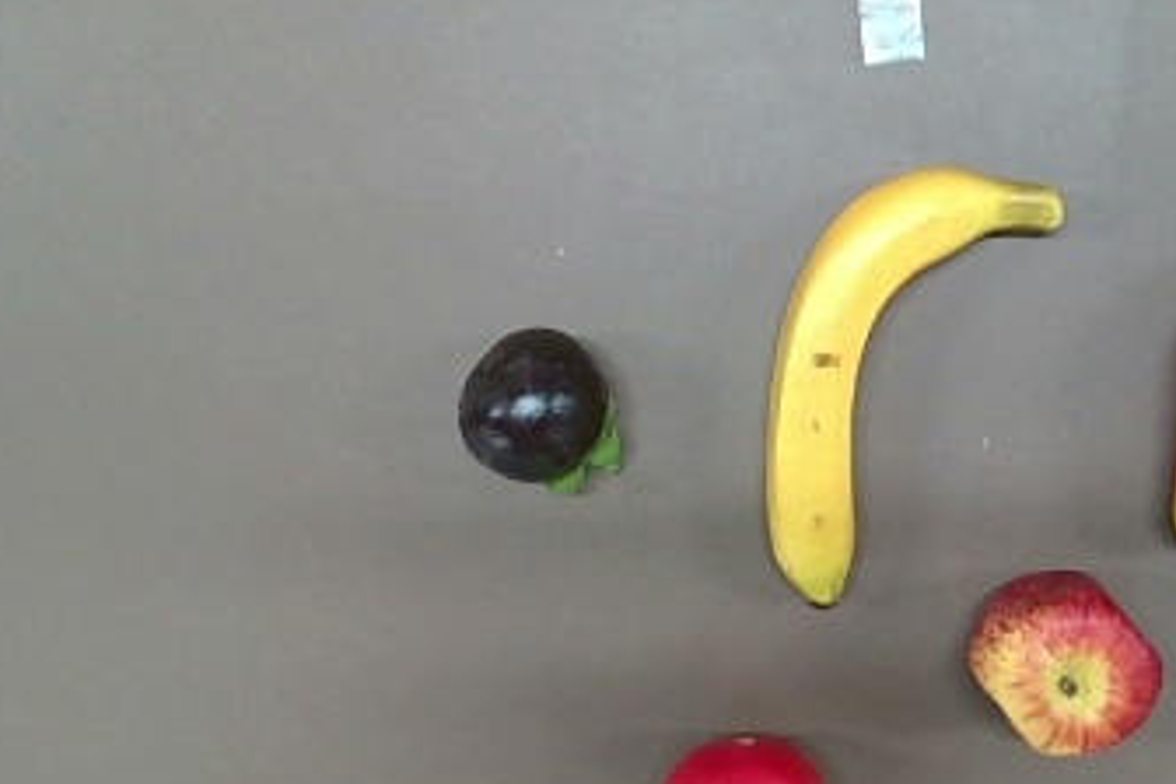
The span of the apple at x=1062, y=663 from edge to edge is 6.1 cm.
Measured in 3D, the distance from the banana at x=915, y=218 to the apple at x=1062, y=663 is 18.0 cm.
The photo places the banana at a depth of 52.5 cm.
